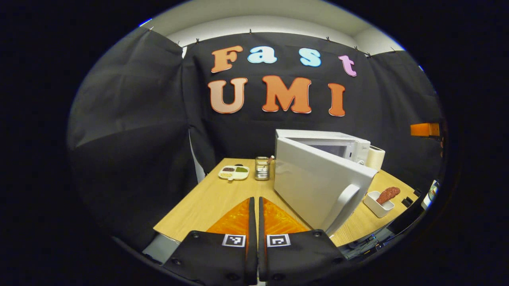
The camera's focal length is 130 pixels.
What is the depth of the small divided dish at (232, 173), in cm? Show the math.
True size ≈ 17.4 cm
Edges: (218, 173), (249, 173)
Size in the image = 249 - 218 = 31 px
Depth = focal length · true size / size in the image = 130 · 17.4 / 31 = 73.0 cm
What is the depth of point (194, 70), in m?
0.881
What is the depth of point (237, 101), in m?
0.902
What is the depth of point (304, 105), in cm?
85.5
